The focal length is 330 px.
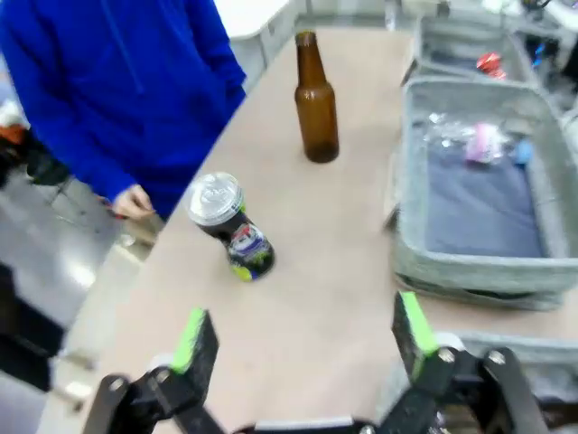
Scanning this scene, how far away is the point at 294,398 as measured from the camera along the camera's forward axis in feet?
0.966

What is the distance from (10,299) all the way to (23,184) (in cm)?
205.2

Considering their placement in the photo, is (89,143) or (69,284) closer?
(89,143)

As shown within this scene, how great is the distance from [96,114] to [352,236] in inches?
20.91

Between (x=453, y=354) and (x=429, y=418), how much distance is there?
3.1 cm

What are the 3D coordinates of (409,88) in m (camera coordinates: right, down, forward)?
(0.167, -0.186, 0.410)

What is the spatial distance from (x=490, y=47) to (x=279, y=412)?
2.655 ft

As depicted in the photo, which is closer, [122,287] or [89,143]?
[89,143]

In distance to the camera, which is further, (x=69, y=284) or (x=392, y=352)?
(x=69, y=284)

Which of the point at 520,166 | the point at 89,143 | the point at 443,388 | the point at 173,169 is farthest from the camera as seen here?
the point at 173,169

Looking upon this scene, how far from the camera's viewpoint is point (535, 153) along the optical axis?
381mm

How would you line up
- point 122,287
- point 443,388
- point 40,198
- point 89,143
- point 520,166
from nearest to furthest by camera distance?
1. point 443,388
2. point 520,166
3. point 89,143
4. point 122,287
5. point 40,198

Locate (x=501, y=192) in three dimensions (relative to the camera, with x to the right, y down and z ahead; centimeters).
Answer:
(29.3, -4.1, 38.6)

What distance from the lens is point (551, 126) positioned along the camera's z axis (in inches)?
12.83

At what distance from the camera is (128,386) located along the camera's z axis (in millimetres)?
87

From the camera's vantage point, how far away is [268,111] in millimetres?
576

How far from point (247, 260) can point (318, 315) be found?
0.097 m

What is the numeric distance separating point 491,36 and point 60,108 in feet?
3.018

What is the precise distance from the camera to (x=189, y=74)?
1.873 ft

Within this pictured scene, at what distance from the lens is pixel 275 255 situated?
396 mm

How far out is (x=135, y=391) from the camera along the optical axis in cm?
8.9

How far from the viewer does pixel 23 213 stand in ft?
6.469

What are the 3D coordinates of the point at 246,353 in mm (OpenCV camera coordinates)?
(-46, 141, 330)
